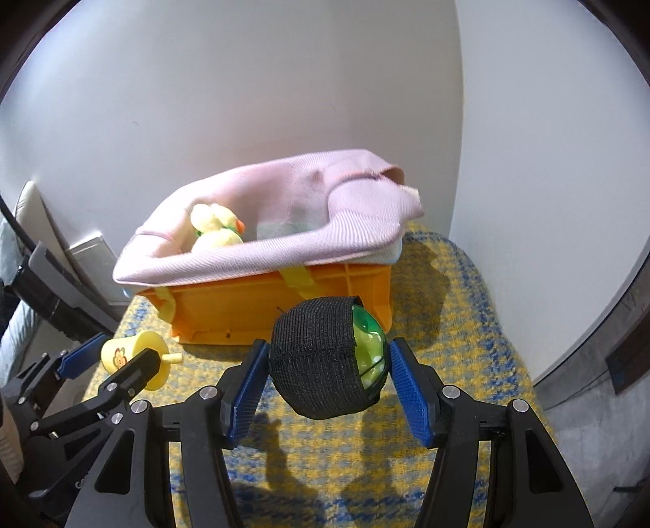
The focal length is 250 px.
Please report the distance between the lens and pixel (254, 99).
It's roughly 0.294 m from the lens.
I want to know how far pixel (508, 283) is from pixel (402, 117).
It's about 0.289 m.
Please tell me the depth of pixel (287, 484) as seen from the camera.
Looks like 0.159 m.
